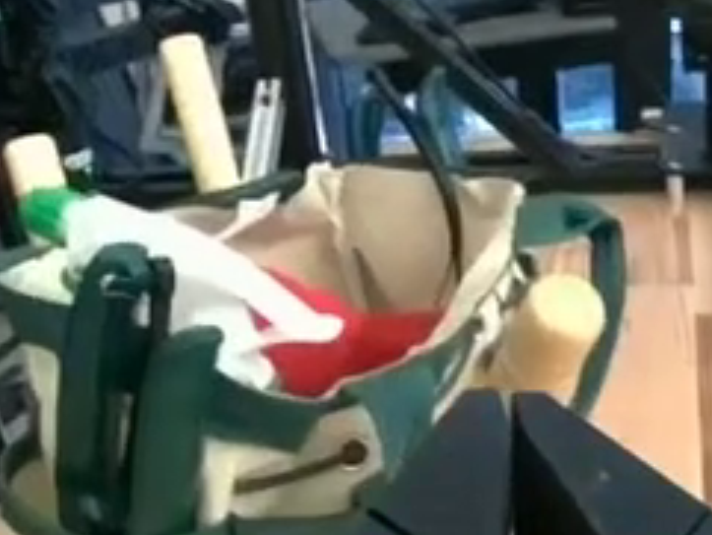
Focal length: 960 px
Prompt: What is the distance between the camera and point (382, 512)?
Response: 7.4 centimeters

Prompt: How much distance lies between point (22, 119) and point (382, 512), point to point?
Response: 86.2 centimeters

Prompt: What distance separates point (361, 181) from the camera?
Response: 37.3 centimeters

Prompt: Would you say point (169, 308) or point (683, 107) is farther from the camera?
Response: Point (683, 107)

Prompt: please estimate depth for point (220, 515)
Response: 25.8 centimeters

Prompt: How much farther away does point (22, 119) sit than point (548, 237)?
Response: 58.4 centimeters

Prompt: I'm wondering how far point (683, 107) is from point (361, 181).
Response: 57.0 centimeters

